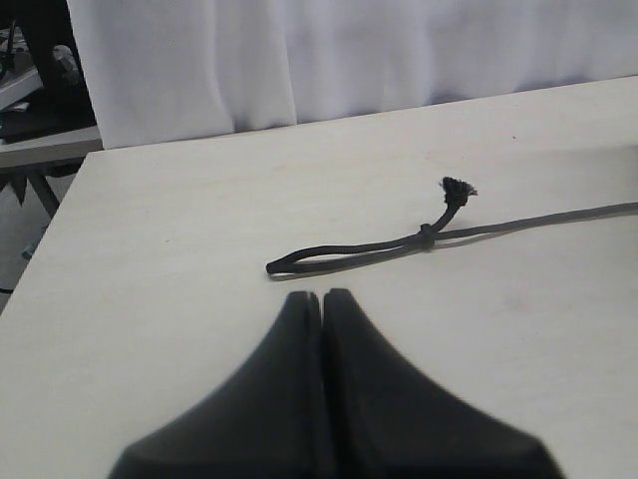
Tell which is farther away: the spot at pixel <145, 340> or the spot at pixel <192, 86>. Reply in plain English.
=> Depth comparison of the spot at pixel <145, 340> and the spot at pixel <192, 86>: the farther is the spot at pixel <192, 86>.
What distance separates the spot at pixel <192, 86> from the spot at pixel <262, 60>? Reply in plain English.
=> The distance from the spot at pixel <192, 86> to the spot at pixel <262, 60> is 94 millimeters.
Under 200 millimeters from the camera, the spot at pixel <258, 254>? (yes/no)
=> no
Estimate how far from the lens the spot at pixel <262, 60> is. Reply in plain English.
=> The spot at pixel <262, 60> sits 618 millimeters from the camera.
